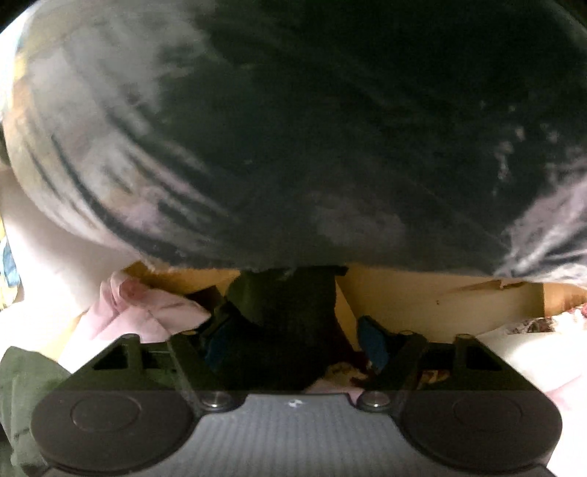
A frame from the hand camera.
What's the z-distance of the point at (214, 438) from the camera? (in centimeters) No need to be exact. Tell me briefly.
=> Somewhere near 4 centimetres.
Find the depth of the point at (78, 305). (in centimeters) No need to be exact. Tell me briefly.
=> Roughly 34 centimetres.
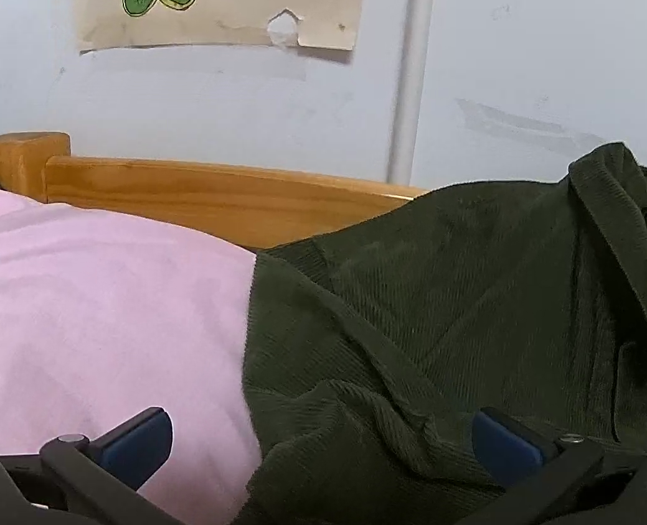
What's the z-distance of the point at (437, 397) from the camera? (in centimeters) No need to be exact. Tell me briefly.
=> Somewhere near 25 centimetres.
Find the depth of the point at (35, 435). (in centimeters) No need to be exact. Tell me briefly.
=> Roughly 16 centimetres.
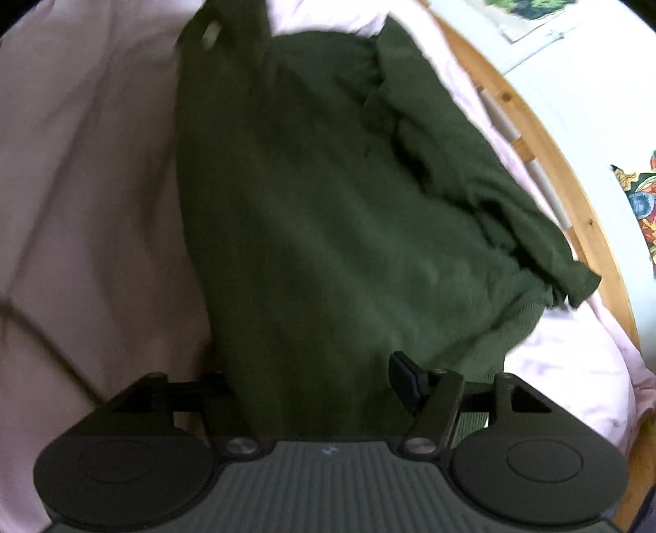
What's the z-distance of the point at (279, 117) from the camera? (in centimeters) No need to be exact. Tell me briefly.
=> Somewhere near 28 centimetres.
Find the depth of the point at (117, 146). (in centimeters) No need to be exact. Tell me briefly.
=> Roughly 17 centimetres.
